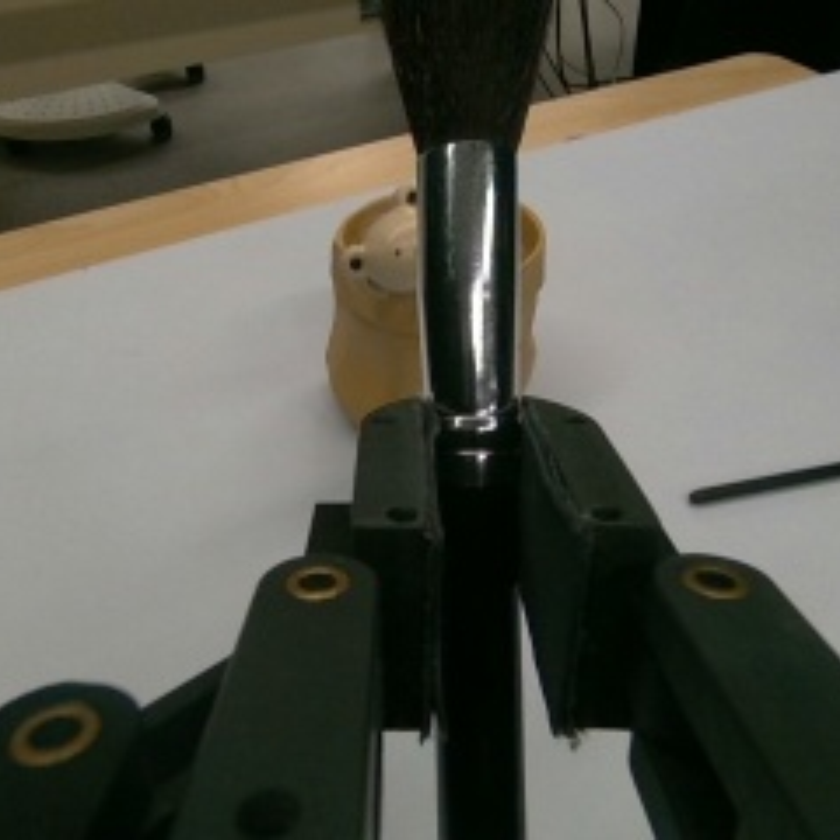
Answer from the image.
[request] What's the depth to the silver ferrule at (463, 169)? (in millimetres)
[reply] 88 millimetres
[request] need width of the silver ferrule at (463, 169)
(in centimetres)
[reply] 1.1 centimetres
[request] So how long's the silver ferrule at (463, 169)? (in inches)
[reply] 1.5 inches
